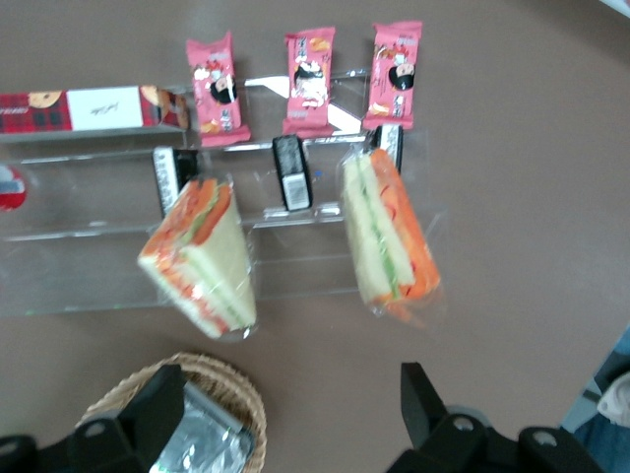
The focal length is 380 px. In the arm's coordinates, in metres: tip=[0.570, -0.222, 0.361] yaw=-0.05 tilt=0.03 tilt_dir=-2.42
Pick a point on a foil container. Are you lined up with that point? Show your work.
Foil container: at (202, 439)
Going straight down, the gripper lands at: (319, 236)
Offset right in the picture ~ -0.150 m
Offset up in the picture ~ -0.244 m
Picture right, in the arm's axes = (cos(yaw), sin(yaw)) = (cos(-0.05), sin(-0.05)) = (0.999, -0.050)
Picture up, in the arm's axes = (-sin(yaw), cos(yaw)) = (0.050, 0.999)
Move = offset right * picture right + offset up * picture up = -0.150 * (0.999, -0.050) + (-0.244) * (0.050, 0.999) = (-0.162, -0.236) m
Target = tip + move = (0.570, -0.222) + (-0.162, -0.236) = (0.408, -0.458) m
Length of the move = sqrt((-0.162)**2 + (-0.236)**2) = 0.286 m
Lined up (within 0.02 m)? 0.286 >= 0.02, so no
